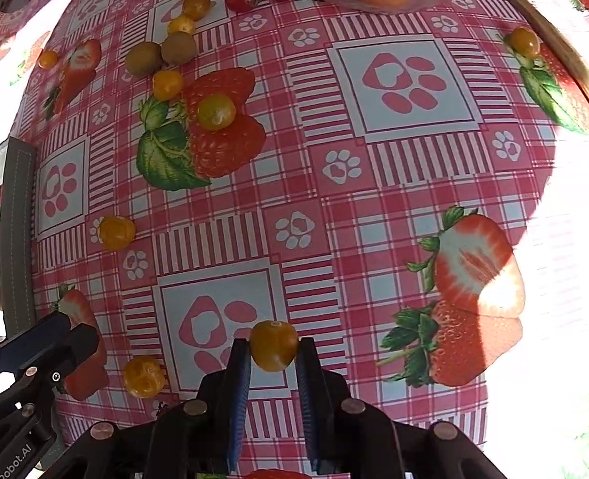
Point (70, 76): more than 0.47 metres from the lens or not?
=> no
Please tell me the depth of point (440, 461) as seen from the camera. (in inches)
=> 1.9 inches
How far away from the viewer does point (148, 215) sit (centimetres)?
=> 16.9 centimetres
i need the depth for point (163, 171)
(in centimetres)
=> 17.0 centimetres
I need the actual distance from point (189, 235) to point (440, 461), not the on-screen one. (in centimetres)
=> 15.4 centimetres
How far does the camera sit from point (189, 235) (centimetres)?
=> 16.3 centimetres
